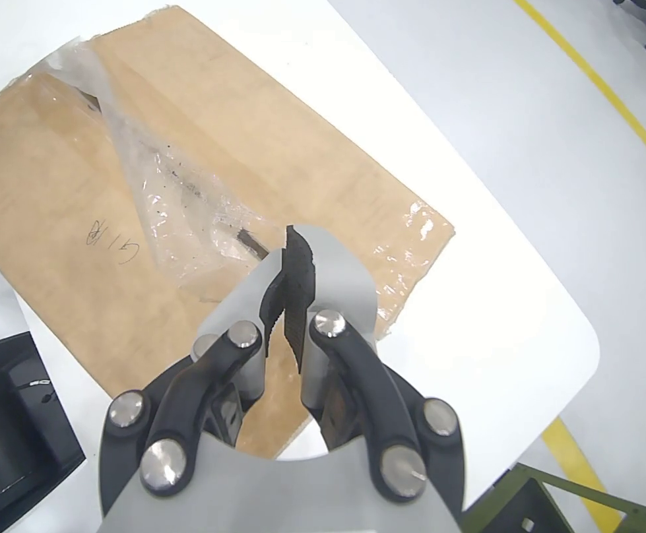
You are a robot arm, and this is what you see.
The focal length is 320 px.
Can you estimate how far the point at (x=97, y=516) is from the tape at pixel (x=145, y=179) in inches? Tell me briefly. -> Somewhere around 25.0in.
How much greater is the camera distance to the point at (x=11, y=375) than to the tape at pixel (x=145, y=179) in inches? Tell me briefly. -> by 14.7in
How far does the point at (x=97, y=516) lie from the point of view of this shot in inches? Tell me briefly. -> Roughly 19.4in from the viewpoint.
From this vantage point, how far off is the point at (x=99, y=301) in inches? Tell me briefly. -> Its depth is about 7.2in.
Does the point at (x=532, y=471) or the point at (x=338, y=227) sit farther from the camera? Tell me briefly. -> I'd go with the point at (x=532, y=471).
